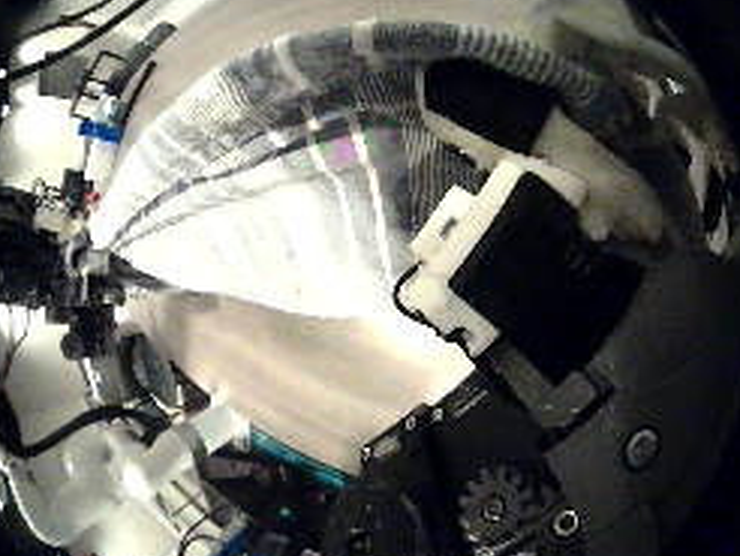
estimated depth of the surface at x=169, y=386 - 96.0 cm
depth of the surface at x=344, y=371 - 27.2 cm
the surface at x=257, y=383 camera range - 31.4 cm
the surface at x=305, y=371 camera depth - 28.7 cm
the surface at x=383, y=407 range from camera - 26.0 cm
